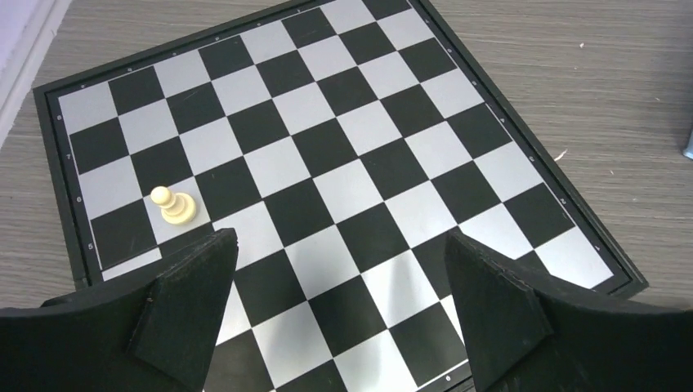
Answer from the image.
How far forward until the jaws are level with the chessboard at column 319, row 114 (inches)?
About 5.1 inches.
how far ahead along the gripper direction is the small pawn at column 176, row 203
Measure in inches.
Estimated 2.2 inches.
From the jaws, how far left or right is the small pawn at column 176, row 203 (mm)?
Around 102 millimetres to the left.
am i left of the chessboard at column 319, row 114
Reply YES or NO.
NO
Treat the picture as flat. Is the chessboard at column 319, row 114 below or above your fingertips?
The chessboard at column 319, row 114 appears above the fingertips in the picture.
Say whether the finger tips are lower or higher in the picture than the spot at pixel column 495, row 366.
The finger tips are higher in the picture.
